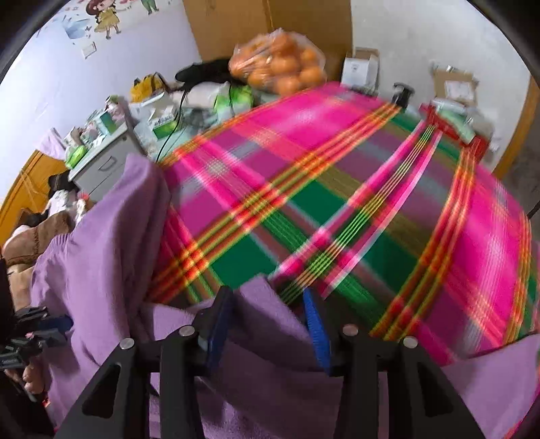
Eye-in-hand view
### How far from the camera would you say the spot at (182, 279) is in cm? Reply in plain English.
Maybe 14.3 cm.

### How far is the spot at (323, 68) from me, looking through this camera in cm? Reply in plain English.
I'd say 44.0 cm.

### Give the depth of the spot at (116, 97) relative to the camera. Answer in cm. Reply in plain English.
Around 81.6 cm.

